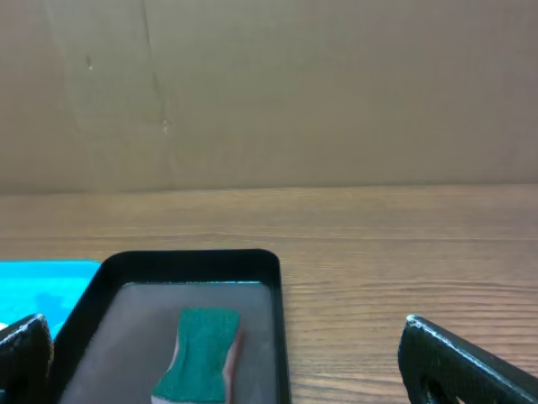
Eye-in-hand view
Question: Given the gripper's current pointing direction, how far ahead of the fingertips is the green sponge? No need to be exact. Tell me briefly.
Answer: About 4 in along the axis.

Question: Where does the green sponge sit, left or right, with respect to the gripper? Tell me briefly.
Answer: Going by the photo, left.

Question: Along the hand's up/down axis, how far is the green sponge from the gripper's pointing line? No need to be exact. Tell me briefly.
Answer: Roughly 6 in down.

